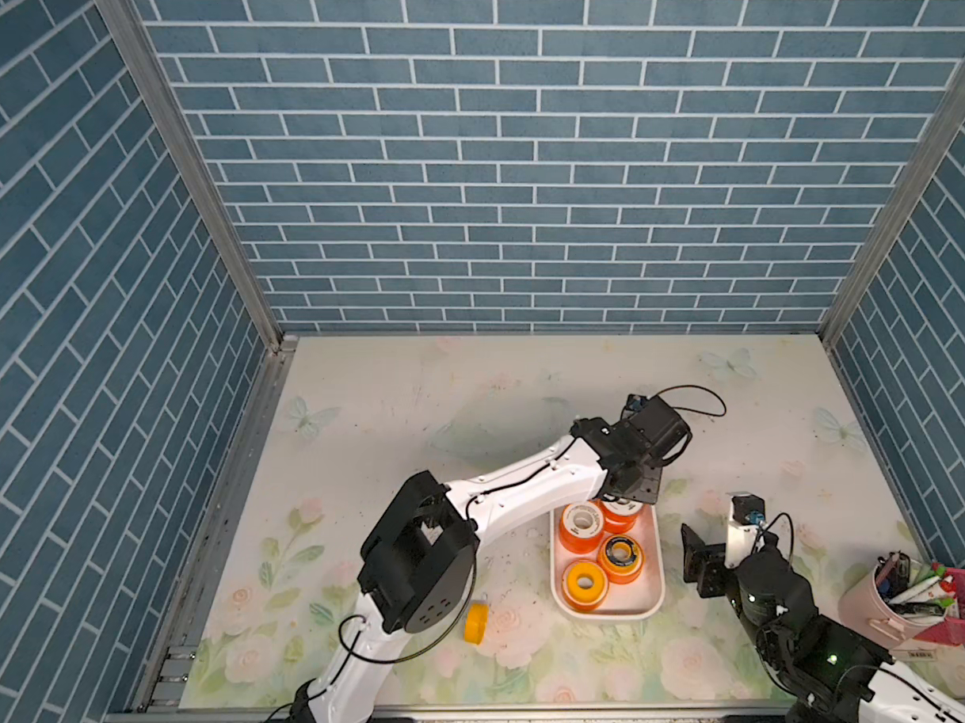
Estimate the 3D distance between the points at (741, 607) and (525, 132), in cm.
75.8
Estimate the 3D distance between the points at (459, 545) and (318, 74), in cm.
74.8
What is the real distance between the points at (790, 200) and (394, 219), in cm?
70.8
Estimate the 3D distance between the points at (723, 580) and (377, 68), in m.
0.859
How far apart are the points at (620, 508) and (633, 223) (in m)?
0.511
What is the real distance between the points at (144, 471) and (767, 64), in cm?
109.1
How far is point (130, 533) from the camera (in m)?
0.823
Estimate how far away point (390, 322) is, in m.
1.253
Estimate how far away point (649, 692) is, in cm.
80.5
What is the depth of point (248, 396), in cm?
118.8
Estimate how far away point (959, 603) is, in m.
0.799
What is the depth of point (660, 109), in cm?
90.8
